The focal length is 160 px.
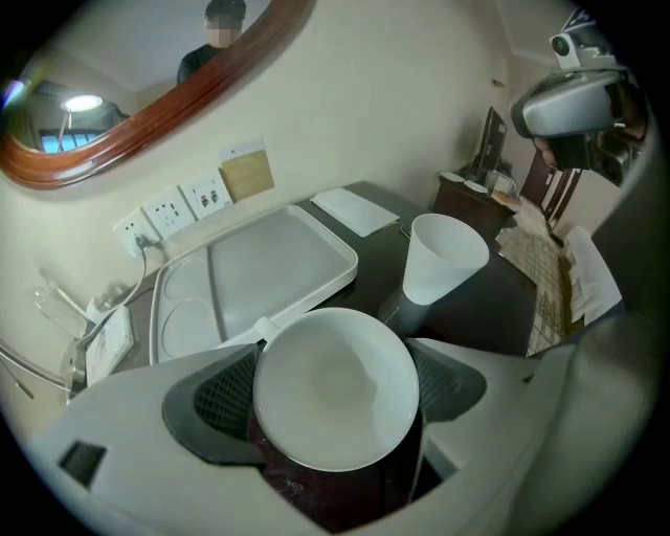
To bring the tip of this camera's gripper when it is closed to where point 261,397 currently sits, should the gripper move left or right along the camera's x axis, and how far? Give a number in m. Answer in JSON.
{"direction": "left", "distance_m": 0.047}

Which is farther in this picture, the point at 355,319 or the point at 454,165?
the point at 454,165

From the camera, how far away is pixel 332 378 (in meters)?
0.097

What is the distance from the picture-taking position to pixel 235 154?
260mm

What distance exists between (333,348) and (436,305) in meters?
0.165

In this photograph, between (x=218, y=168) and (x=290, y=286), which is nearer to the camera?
(x=290, y=286)

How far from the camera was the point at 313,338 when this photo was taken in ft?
0.329

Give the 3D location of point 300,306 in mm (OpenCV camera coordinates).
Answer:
(-36, 48, 180)

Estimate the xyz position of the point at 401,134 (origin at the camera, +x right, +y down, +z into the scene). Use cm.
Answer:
(25.9, -48.6, 45.8)

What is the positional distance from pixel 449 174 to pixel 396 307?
1.041 metres

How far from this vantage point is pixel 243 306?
7.41 inches

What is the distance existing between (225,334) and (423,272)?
0.763 feet

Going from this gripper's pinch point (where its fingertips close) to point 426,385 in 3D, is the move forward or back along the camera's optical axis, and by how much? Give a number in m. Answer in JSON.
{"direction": "back", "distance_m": 0.040}

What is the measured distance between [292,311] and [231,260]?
0.156 meters

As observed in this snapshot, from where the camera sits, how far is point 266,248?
0.261m

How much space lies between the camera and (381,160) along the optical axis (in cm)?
48.9

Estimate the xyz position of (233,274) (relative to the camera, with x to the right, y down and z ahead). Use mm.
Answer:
(-152, 15, 223)

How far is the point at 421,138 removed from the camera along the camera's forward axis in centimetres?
52.2

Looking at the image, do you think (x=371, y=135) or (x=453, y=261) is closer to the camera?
(x=453, y=261)

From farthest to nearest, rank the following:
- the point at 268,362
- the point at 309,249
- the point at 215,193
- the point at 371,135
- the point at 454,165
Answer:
the point at 454,165, the point at 371,135, the point at 215,193, the point at 309,249, the point at 268,362

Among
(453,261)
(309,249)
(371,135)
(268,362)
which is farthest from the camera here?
(371,135)

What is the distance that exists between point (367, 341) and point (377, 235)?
23.0 cm

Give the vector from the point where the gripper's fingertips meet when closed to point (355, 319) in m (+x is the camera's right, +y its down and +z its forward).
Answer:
(0.008, -0.018, -0.010)

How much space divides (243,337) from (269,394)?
0.331 feet

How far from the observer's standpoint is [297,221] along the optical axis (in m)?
0.309

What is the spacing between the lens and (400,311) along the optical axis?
188mm

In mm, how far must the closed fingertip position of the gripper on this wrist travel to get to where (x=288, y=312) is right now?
85
